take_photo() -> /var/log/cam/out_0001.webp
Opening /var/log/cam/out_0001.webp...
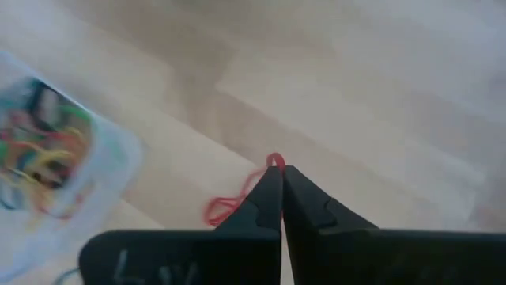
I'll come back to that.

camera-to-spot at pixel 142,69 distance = 27.4 cm
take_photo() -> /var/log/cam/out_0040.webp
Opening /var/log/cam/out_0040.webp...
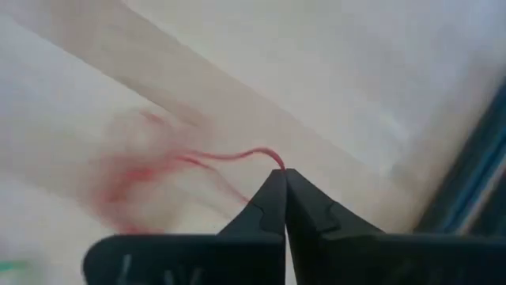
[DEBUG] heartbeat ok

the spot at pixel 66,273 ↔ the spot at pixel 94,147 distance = 9.7 cm
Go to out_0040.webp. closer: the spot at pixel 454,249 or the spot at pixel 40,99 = the spot at pixel 454,249
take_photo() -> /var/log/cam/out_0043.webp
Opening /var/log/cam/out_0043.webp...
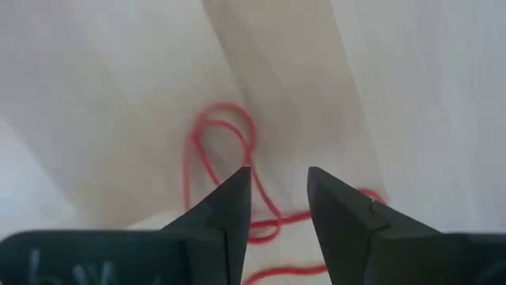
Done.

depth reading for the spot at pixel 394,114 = 12.1 cm
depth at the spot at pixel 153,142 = 11.3 cm
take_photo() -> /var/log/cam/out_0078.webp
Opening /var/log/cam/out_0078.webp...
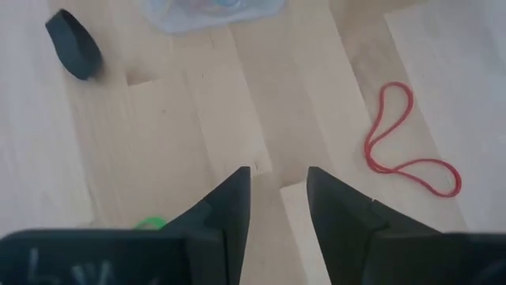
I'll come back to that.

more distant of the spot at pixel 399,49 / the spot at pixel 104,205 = the spot at pixel 399,49
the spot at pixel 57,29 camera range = 19.1 cm
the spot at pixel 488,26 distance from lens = 24.4 cm
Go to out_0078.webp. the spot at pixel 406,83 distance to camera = 22.7 cm
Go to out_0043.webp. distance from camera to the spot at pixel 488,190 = 13.9 cm
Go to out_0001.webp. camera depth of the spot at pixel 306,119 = 24.9 cm
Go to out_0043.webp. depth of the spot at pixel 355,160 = 12.6 cm
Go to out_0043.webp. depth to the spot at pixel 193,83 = 10.7 cm
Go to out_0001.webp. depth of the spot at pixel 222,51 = 27.1 cm
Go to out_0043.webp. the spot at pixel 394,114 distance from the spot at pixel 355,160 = 2.8 cm
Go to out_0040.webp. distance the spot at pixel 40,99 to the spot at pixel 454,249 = 22.5 cm
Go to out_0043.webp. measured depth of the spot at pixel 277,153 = 12.0 cm
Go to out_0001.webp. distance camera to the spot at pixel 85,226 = 24.4 cm
